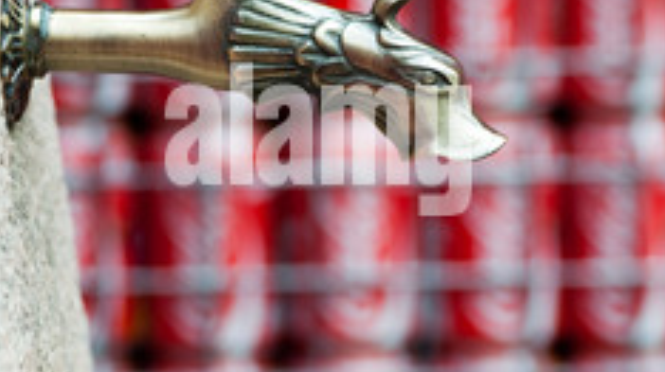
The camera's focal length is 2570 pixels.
Straight-line distance, the brass faucet at x=245, y=21 to the coca-cola can at x=350, y=242? (in meters) About 0.51 m, straight-line.
how far away is the coca-cola can at x=350, y=242 from the camera in this shot
(in meters) Roughly 1.30 m.
In this picture, how far from the camera is the brass faucet? (in meters) I'd estimate 0.79 m.
If I'm looking through this camera, how far away is pixel x=552, y=58? (in meters) I'd say 1.29 m.
